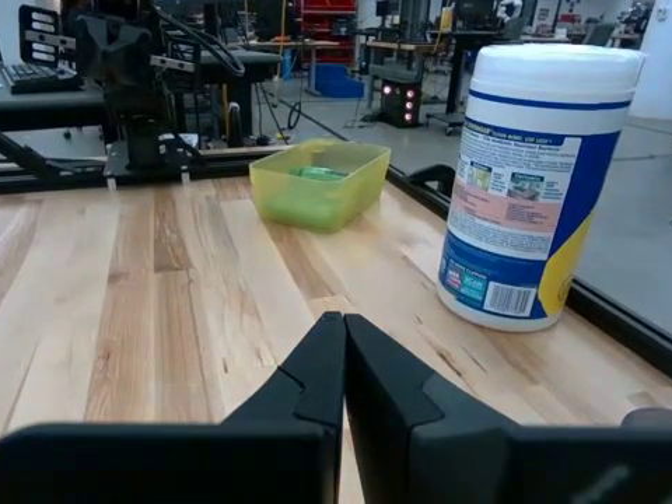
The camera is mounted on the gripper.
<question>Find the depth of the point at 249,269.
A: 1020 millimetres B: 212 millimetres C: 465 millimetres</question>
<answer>C</answer>
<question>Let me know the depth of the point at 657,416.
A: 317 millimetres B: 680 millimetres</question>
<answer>A</answer>
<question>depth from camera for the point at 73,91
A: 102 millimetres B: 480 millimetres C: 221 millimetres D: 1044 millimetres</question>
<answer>D</answer>
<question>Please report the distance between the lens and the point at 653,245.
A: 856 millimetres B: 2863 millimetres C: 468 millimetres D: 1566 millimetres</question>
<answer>B</answer>
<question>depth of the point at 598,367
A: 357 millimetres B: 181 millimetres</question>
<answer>A</answer>
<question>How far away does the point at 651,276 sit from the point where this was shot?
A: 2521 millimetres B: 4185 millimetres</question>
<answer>A</answer>
